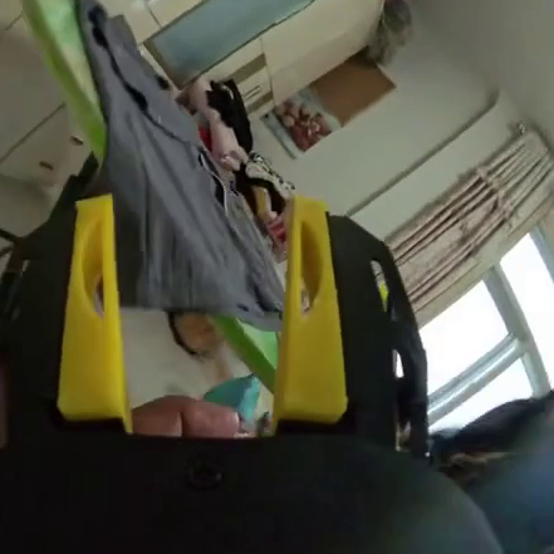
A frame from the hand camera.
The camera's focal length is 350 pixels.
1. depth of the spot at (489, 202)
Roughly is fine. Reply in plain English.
Roughly 2.5 metres.
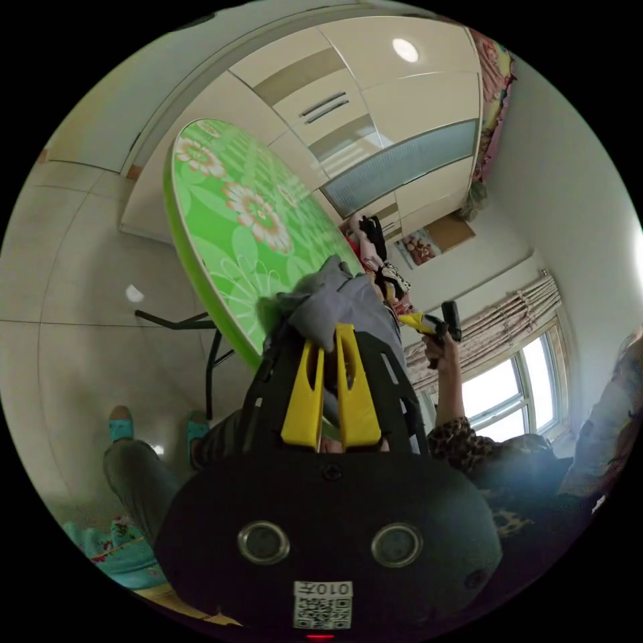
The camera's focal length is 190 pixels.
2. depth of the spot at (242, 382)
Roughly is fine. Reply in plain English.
Roughly 1.2 metres.
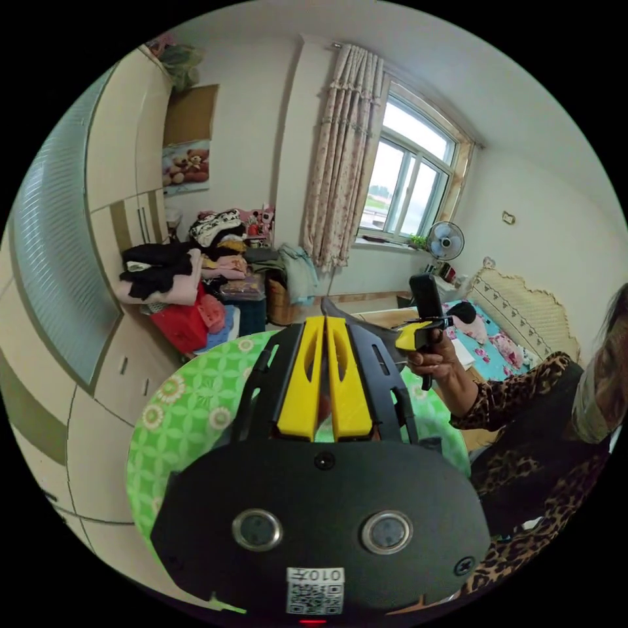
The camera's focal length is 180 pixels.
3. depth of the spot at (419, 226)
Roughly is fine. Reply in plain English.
Roughly 2.7 metres.
